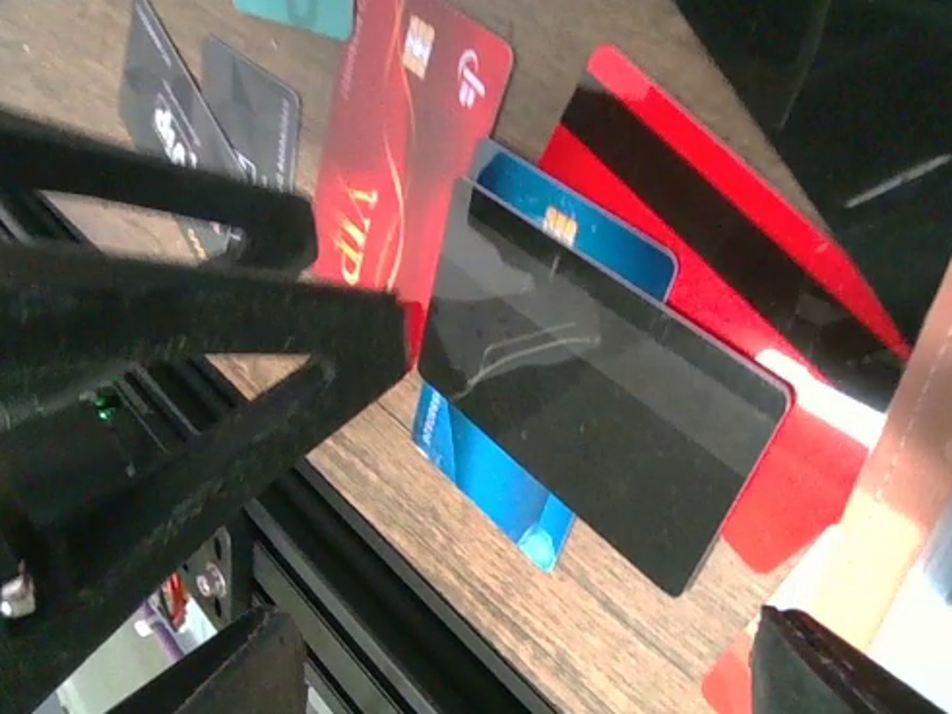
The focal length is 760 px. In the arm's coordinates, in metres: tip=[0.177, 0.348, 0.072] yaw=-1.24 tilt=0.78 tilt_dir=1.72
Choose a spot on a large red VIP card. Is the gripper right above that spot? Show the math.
Large red VIP card: at (766, 282)
Spot straight below the gripper: (756, 502)
Offset right in the picture ~ -0.001 m
Offset up in the picture ~ 0.040 m
Picture right, in the arm's axes = (cos(yaw), sin(yaw)) = (cos(-1.24), sin(-1.24)) = (0.325, -0.946)
Picture up, in the arm's axes = (-sin(yaw), cos(yaw)) = (0.946, 0.325)
Move = offset right * picture right + offset up * picture up = -0.001 * (0.325, -0.946) + 0.040 * (0.946, 0.325) = (0.038, 0.014) m
New position = tip + move = (0.177, 0.348) + (0.038, 0.014) = (0.215, 0.362) m
Distance to move = sqrt(0.038**2 + 0.014**2) = 0.040 m
Lined up (within 0.02 m)? 0.040 >= 0.02, so no
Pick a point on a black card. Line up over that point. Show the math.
Black card: at (646, 423)
Spot straight below the gripper: (756, 502)
Offset right in the picture ~ -0.024 m
Offset up in the picture ~ 0.008 m
Picture right, in the arm's axes = (cos(yaw), sin(yaw)) = (cos(-1.24), sin(-1.24)) = (0.325, -0.946)
Picture up, in the arm's axes = (-sin(yaw), cos(yaw)) = (0.946, 0.325)
Move = offset right * picture right + offset up * picture up = -0.024 * (0.325, -0.946) + 0.008 * (0.946, 0.325) = (0.000, 0.025) m
New position = tip + move = (0.177, 0.348) + (0.000, 0.025) = (0.177, 0.373) m
Distance to move = sqrt(0.000**2 + 0.025**2) = 0.025 m
Already lined up (within 0.02 m)? 0.025 >= 0.02, so no
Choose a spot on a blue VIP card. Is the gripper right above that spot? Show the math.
Blue VIP card: at (508, 495)
Spot straight below the gripper: (756, 502)
Offset right in the picture ~ -0.062 m
Offset up in the picture ~ -0.021 m
Picture right, in the arm's axes = (cos(yaw), sin(yaw)) = (cos(-1.24), sin(-1.24)) = (0.325, -0.946)
Picture up, in the arm's axes = (-sin(yaw), cos(yaw)) = (0.946, 0.325)
Move = offset right * picture right + offset up * picture up = -0.062 * (0.325, -0.946) + (-0.021) * (0.946, 0.325) = (-0.040, 0.052) m
New position = tip + move = (0.177, 0.348) + (-0.040, 0.052) = (0.137, 0.400) m
Distance to move = sqrt((-0.040)**2 + 0.052**2) = 0.066 m
Lined up (within 0.02 m)? 0.066 >= 0.02, so no
